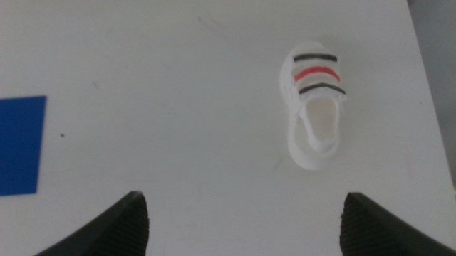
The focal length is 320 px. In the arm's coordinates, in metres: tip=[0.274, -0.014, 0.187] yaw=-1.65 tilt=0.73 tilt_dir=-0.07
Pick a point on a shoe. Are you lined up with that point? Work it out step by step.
Shoe: pixel (314, 107)
Going straight down, the gripper lands at: (237, 240)
Offset right in the picture ≈ 0.065 m
Offset up in the picture ≈ 0.103 m
Picture right, in the arm's axes = (cos(yaw), sin(yaw)) = (cos(-1.65), sin(-1.65)) = (-0.079, -0.997)
Picture up, in the arm's axes = (-sin(yaw), cos(yaw)) = (0.997, -0.079)
Move = offset right * picture right + offset up * picture up = 0.065 * (-0.079, -0.997) + 0.103 * (0.997, -0.079) = (0.098, -0.073) m
New position = tip + move = (0.274, -0.014) + (0.098, -0.073) = (0.372, -0.087) m
Length of the move = sqrt(0.098^2 + (-0.073)^2) = 0.122 m
Lined up (within 0.02 m)? 0.122 >= 0.02, so no
